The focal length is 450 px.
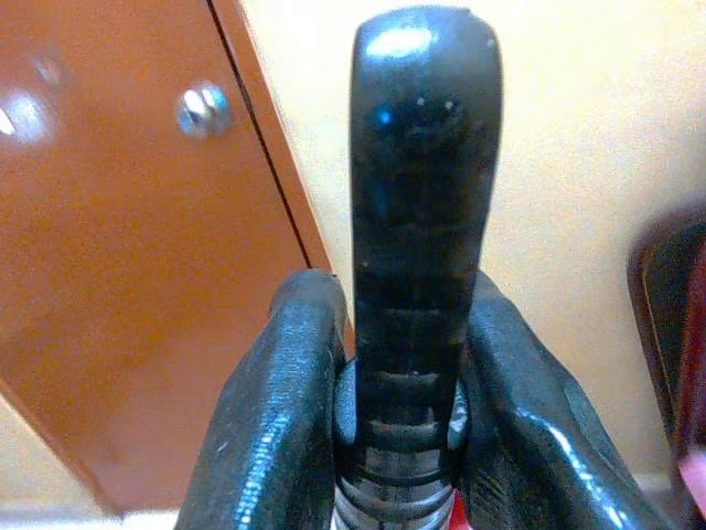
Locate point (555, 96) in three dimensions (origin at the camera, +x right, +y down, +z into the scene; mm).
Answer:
(232, -186, 518)

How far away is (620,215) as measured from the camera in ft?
1.892

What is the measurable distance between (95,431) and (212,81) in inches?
33.25

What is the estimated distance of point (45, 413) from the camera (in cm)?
99.2

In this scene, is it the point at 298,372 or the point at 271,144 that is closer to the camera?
the point at 298,372

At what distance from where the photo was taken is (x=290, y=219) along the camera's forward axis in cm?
66.0

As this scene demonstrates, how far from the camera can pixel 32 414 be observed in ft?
3.293

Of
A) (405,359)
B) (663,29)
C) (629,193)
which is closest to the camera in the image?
(405,359)

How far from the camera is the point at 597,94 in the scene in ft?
1.676

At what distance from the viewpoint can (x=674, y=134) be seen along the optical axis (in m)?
0.519

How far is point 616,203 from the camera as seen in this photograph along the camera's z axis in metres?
0.570

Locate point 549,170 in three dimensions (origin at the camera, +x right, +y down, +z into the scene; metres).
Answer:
(0.244, -0.109, 0.562)

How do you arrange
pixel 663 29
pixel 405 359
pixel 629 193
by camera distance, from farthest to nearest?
1. pixel 629 193
2. pixel 663 29
3. pixel 405 359

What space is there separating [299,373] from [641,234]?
25.39 inches

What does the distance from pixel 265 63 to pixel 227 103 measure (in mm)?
72

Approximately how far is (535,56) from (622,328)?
16.32 inches

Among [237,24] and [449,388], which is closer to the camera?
[449,388]

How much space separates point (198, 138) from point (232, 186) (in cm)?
7.8

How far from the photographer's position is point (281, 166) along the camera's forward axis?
0.618 metres

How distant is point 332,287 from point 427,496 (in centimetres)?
3.8

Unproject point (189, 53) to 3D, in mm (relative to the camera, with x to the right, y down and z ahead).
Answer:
(-207, -254, 557)

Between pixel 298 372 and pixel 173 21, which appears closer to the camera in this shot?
pixel 298 372

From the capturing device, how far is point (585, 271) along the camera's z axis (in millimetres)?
624
